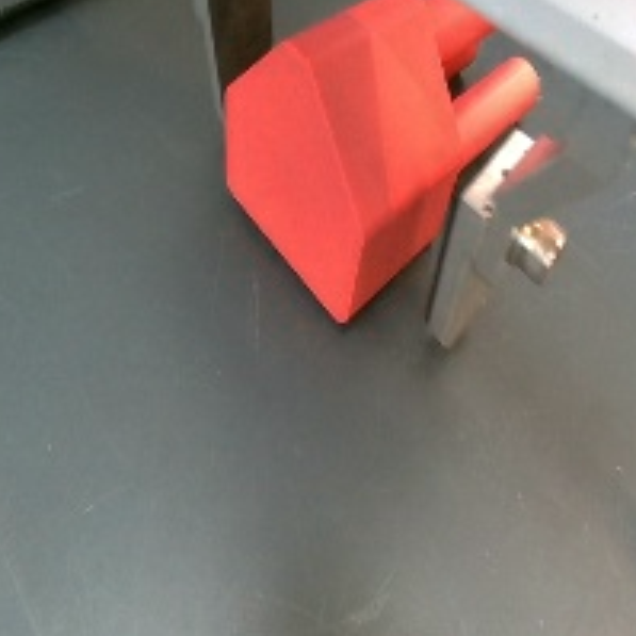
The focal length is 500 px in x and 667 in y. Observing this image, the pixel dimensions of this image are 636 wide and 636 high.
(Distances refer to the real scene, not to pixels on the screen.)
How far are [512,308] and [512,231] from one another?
0.031m

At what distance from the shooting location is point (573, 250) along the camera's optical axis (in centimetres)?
15.6

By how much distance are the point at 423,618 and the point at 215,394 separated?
0.205 feet

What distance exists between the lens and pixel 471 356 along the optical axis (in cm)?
13.7

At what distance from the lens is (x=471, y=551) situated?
11.6 centimetres

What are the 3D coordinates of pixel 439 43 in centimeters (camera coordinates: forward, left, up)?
(13.4, -3.3, 5.6)

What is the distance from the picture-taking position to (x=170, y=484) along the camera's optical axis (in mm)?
118

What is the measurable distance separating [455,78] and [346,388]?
109 mm

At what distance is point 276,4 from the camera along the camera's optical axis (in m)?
0.204

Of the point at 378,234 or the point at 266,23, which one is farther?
the point at 266,23

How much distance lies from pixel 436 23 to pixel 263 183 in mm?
58

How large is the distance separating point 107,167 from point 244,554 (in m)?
0.104

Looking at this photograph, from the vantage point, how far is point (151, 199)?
15.5cm

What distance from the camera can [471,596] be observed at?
0.111 meters

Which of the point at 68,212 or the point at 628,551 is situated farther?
the point at 68,212

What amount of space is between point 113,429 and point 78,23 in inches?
5.32

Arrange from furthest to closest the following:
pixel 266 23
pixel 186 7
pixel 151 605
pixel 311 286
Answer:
pixel 186 7 → pixel 266 23 → pixel 311 286 → pixel 151 605

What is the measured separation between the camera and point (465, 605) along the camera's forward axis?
0.363ft

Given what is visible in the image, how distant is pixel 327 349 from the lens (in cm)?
13.6

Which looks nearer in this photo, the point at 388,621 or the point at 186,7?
the point at 388,621

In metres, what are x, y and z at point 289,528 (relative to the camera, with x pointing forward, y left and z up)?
(0.115, 0.007, -0.036)

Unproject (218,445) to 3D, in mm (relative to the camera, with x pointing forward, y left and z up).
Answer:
(123, 24, -23)

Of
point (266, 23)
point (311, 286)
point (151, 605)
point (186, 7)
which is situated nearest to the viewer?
point (151, 605)
